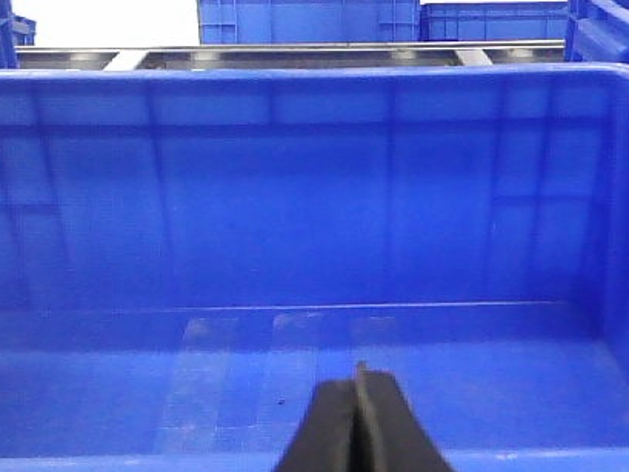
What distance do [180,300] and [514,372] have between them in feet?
0.68

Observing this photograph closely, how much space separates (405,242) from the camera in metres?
0.46

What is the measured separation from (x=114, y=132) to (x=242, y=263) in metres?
0.11

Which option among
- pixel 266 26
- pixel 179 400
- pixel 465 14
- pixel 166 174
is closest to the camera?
pixel 179 400

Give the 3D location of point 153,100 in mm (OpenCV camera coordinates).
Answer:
(-89, -75, 424)

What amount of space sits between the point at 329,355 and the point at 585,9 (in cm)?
37.2

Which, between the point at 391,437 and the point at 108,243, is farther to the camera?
the point at 108,243

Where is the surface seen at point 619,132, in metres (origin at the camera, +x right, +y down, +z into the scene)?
(0.169, -0.057, 0.411)

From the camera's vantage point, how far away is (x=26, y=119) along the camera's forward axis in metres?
0.43

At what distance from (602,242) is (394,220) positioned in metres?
0.12

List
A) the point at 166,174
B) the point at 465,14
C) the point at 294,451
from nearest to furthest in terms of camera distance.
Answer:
the point at 294,451 < the point at 166,174 < the point at 465,14

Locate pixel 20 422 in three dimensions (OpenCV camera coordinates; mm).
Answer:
(-152, 97, 403)

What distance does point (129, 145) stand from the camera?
0.44 metres

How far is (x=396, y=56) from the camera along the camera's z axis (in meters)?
0.96

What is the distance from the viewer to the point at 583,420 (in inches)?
15.08

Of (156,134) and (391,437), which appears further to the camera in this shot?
(156,134)

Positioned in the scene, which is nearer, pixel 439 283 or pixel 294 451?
pixel 294 451

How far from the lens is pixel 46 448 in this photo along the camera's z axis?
38.6cm

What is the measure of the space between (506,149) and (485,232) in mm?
54

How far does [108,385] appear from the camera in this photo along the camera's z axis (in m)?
0.43

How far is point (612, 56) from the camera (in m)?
0.53

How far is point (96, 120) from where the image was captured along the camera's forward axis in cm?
43.1

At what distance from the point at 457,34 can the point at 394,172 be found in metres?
1.00
